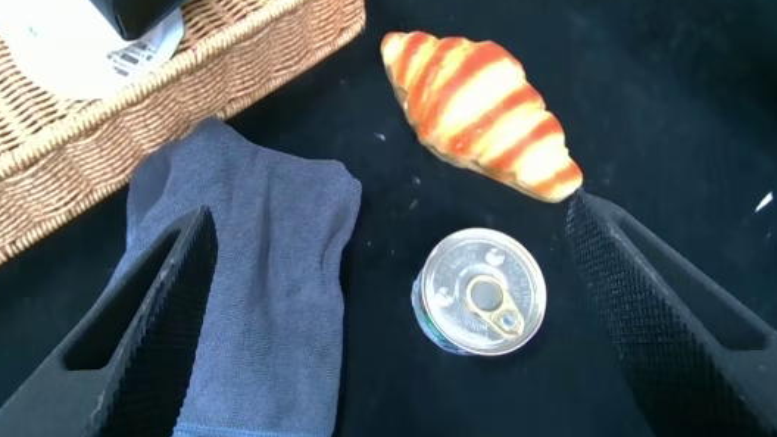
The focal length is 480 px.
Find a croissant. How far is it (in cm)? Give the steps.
Position in the image: (484, 124)
Opposite edges: (424, 33), (532, 196)
Size in pixels = sqrt((532 - 424)^2 + (196 - 33)^2) = 196 px
Physical size ≈ 12.4 cm
Distance = focal length * physical size / size in pixels = 480 * 12.4 / 196 = 30.4 cm
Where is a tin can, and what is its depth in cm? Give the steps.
Position in the image: (477, 293)
Opposite edges: (479, 228), (479, 353)
Size in pixels = 353 - 228 = 125 px
Physical size ≈ 6.6 cm
Distance = focal length * physical size / size in pixels = 480 * 6.6 / 125 = 25.3 cm
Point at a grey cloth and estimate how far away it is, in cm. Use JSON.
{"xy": [252, 431], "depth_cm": 23.5}
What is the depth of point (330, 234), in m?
0.27
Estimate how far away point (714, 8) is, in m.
0.38
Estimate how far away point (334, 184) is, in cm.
27.8
